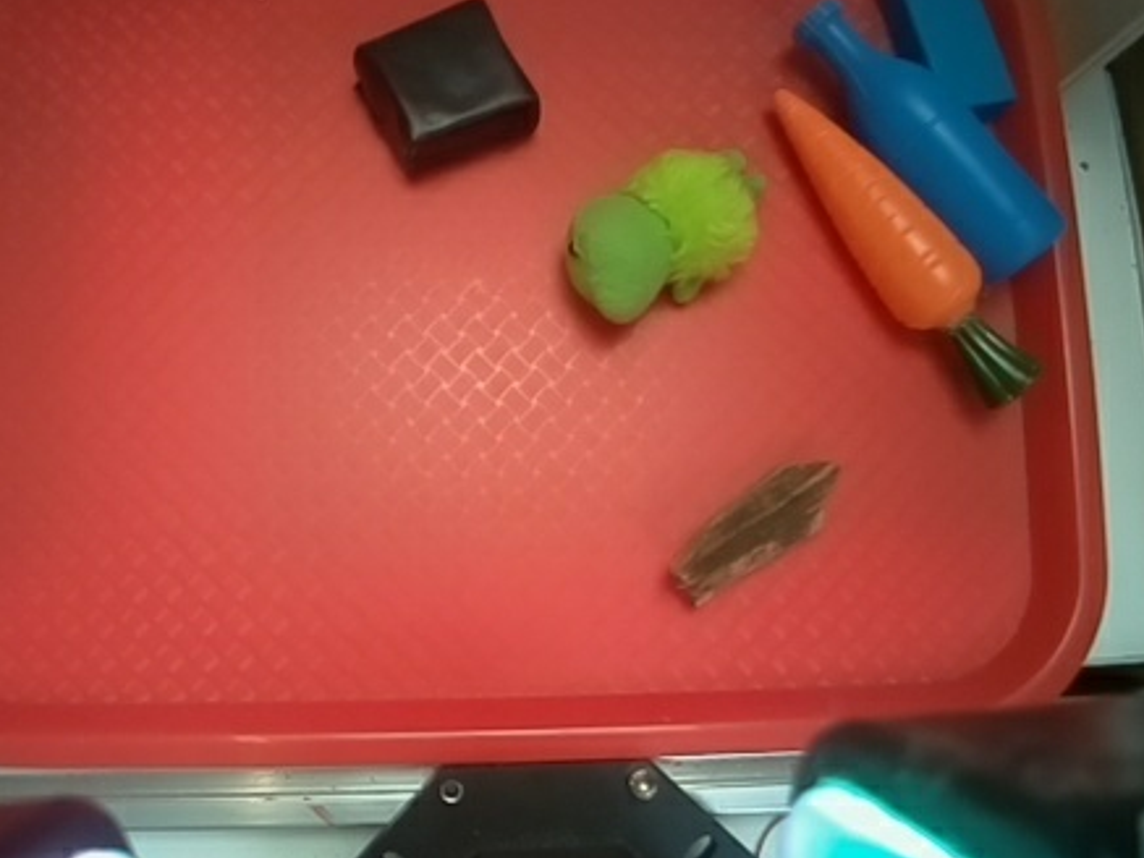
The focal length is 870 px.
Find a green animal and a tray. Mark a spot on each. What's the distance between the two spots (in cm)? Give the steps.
Green animal: at (661, 236), depth: about 27.6 cm
Tray: at (213, 508), depth: about 29.3 cm
Gap in the image plane: about 17.3 cm
Depth gap = 29.3 - 27.6 = 1.7 cm
Total distance = sqrt(gap in the image plane^2 + depth gap^2) = sqrt(17.3^2 + 1.7^2) = 17.4 cm
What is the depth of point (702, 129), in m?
0.302
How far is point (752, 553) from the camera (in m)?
0.287
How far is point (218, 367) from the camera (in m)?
0.295
